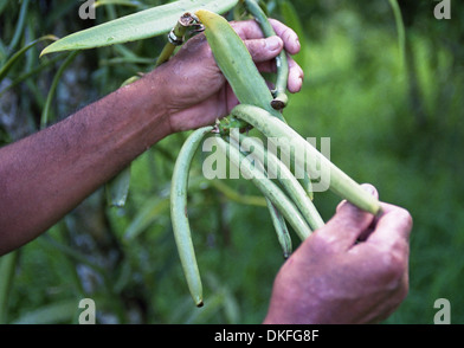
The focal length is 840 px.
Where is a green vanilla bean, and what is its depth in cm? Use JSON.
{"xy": [182, 212], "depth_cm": 74.4}
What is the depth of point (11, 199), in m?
0.901
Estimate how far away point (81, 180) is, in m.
0.924
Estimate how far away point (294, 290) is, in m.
0.693
